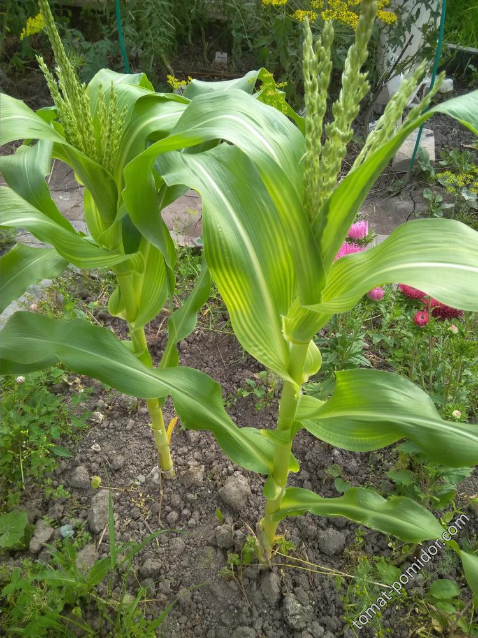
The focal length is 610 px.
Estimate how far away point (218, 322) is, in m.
1.144
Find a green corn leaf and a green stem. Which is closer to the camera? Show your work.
Green corn leaf: at (242, 246), depth ~ 59.2 cm
Green stem: at (282, 451), depth ~ 67.7 cm
Comparison: 59.2 < 67.7
Closer: green corn leaf
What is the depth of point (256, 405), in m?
0.964
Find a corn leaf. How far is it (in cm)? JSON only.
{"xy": [366, 511], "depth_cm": 70.3}
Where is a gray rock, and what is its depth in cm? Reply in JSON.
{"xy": [99, 511], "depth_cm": 86.2}
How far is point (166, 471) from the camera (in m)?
0.900
